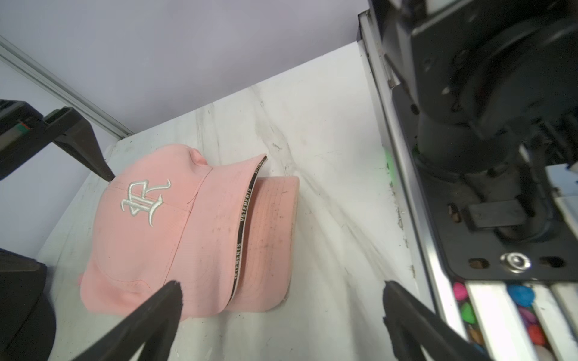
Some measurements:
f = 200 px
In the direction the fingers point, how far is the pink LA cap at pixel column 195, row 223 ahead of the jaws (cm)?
10.4cm

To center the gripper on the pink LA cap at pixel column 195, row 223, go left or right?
left

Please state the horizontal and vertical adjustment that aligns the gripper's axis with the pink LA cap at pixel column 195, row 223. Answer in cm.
left by 9.2cm / down by 4.6cm

